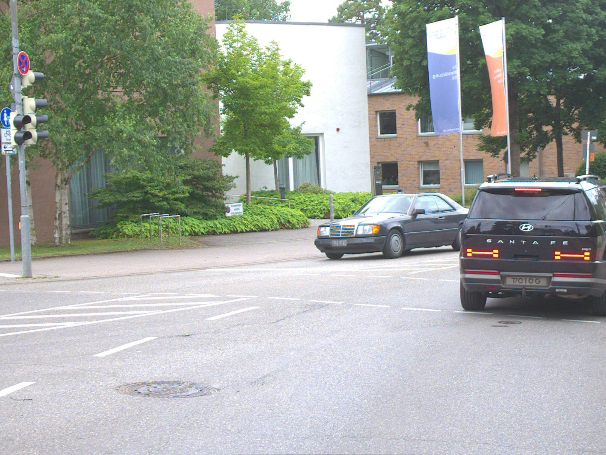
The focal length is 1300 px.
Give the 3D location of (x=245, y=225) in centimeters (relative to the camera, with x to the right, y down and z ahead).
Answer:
(-164, -6, 3721)

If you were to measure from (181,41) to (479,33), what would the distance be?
20332mm

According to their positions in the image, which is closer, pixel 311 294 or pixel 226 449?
pixel 226 449

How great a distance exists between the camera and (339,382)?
10.8m

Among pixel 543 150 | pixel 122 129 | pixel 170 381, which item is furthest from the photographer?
pixel 543 150

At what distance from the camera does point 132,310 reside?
16.7m

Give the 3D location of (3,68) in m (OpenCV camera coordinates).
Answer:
(-7.11, -3.74, 30.83)

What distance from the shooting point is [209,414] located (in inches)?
368

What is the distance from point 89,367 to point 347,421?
328 cm

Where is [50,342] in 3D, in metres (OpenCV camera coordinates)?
(-2.62, 1.19, 13.49)

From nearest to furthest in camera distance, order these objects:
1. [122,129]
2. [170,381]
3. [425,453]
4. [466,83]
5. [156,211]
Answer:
1. [425,453]
2. [170,381]
3. [122,129]
4. [156,211]
5. [466,83]

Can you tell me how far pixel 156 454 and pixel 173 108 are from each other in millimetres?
22290

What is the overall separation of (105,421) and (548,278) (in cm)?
723

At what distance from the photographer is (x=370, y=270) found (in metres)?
23.6

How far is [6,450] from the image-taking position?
8.02 metres

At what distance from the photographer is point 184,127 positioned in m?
32.1

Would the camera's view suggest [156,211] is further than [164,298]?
Yes

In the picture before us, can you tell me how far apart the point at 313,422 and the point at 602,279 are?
6891 millimetres

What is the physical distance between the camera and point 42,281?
2268 cm

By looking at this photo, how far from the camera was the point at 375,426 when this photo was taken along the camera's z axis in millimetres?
9044

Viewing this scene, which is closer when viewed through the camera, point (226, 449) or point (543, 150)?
point (226, 449)

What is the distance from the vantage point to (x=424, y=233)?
27333 mm

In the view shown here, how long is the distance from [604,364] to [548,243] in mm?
3090
